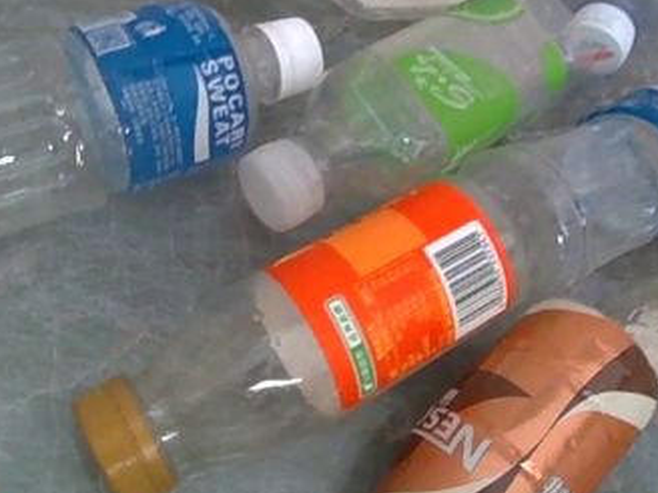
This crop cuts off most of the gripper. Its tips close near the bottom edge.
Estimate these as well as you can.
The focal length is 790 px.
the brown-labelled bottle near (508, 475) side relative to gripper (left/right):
right
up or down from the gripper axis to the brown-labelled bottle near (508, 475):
down
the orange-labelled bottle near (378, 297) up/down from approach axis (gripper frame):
down by 2.8 inches
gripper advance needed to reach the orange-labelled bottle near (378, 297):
5.7 inches
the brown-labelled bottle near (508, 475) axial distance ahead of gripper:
4.5 inches
